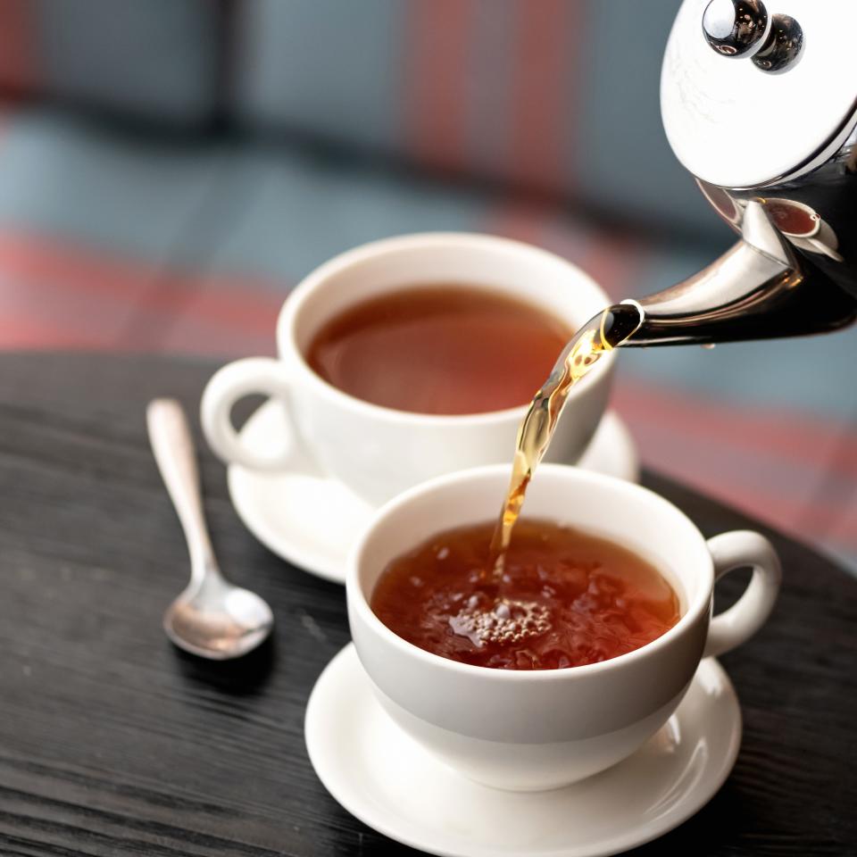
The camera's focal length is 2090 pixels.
### Could you tell me the width of the white teacup at column 575, row 696? In inches, please. Roughly is fine. Leave out the unit.
4

### What's the spatial distance between the teacup rim at column 525, row 675 and the white saucer at column 339, row 512? In inches, please. Roughly is fine. Leave out the unit.
8

### Compute the real length of the teacup rim at column 525, row 675. In inches, please. Roughly is fine. Leave out the unit.
4

### What's the span of the white saucer at column 339, row 512 along its longest direction? In inches, please. Roughly is fine. Leave out the unit.
6

